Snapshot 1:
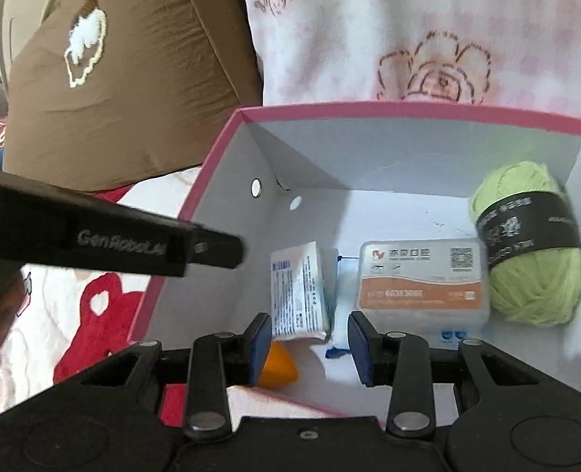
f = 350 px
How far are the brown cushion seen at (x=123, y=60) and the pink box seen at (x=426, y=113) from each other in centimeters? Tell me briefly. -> About 33.3 centimeters apart.
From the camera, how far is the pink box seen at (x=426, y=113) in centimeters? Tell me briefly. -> 22.1 centimeters.
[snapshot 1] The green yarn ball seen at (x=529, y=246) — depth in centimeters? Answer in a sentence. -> That's 17.9 centimeters.
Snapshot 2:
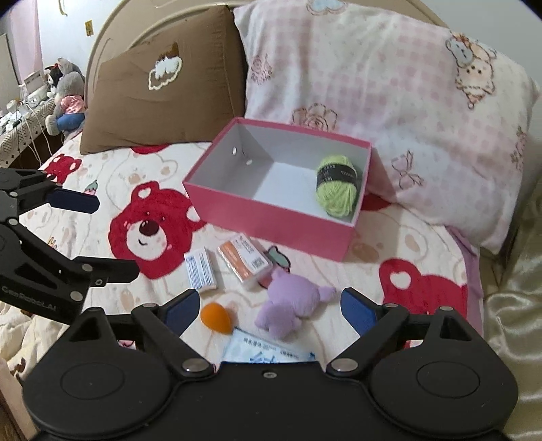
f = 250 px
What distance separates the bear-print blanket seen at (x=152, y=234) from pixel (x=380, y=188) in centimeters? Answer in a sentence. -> It comes to 46.9 centimeters.
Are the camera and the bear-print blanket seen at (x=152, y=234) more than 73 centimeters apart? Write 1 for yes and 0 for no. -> 0
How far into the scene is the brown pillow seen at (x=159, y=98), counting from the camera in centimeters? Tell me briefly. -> Depth: 55.8 centimeters.
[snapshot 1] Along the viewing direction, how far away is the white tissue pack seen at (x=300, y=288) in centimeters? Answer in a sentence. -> The depth is 27.0 centimeters.
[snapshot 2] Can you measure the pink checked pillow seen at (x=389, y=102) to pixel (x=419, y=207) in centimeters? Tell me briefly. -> Just about 20.7 centimeters.
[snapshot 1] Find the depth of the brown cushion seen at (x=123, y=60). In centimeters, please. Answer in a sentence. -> I'd say 33.2 centimeters.
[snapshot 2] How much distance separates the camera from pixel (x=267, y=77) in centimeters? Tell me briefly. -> About 45.8 centimeters from the camera.
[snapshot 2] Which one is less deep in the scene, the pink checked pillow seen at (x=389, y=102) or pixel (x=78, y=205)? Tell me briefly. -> Looks like pixel (x=78, y=205).
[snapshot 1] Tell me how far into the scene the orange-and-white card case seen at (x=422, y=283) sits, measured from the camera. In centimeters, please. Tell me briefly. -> About 20.7 centimeters.
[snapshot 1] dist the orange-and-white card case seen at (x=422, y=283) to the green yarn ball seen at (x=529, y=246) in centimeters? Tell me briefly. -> Estimated: 7.5 centimeters.
